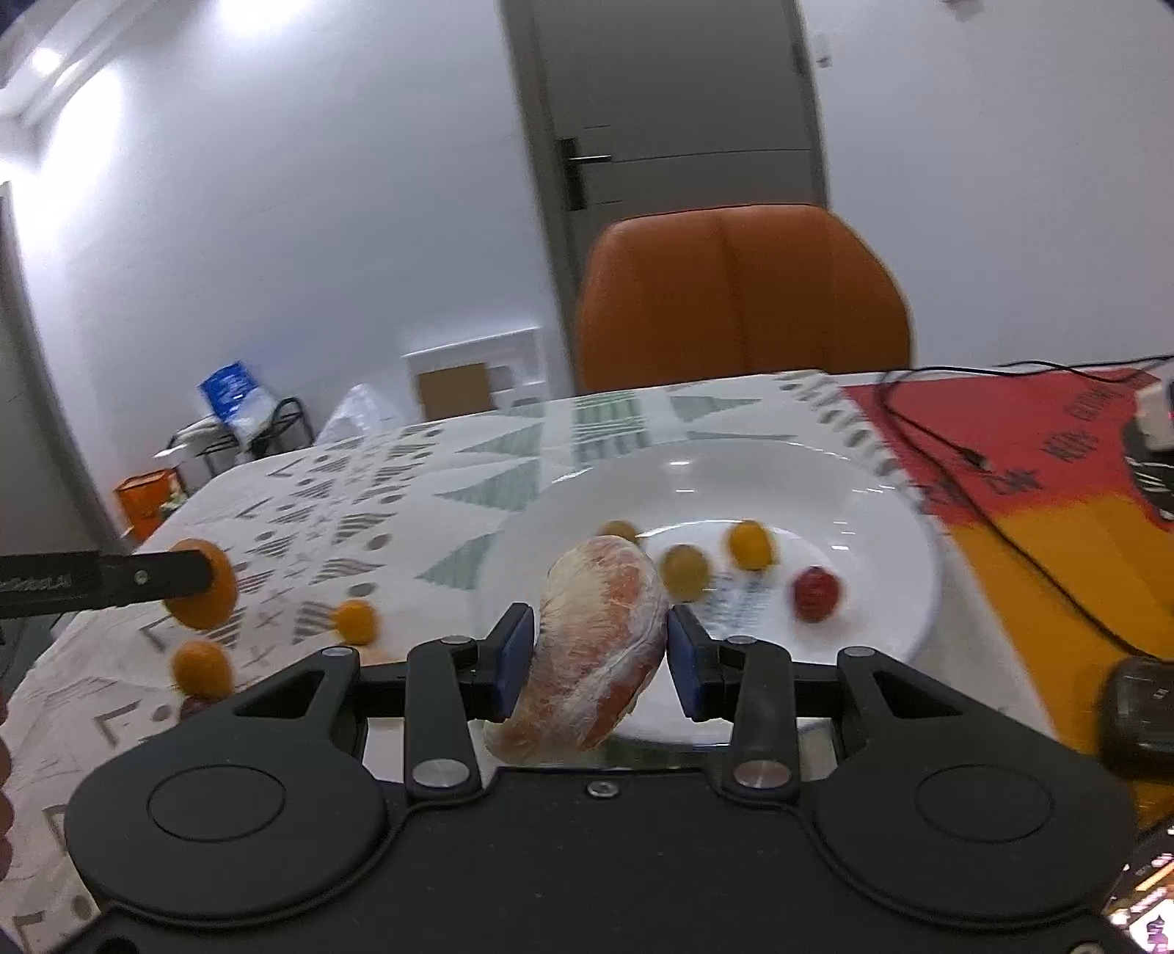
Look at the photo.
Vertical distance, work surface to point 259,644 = 0.0 cm
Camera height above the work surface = 18.6 cm
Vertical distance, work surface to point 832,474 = 3.5 cm
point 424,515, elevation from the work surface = 0.0 cm
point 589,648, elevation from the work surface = 9.8 cm
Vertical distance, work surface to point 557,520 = 2.7 cm
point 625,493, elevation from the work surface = 2.5 cm
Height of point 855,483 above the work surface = 3.6 cm
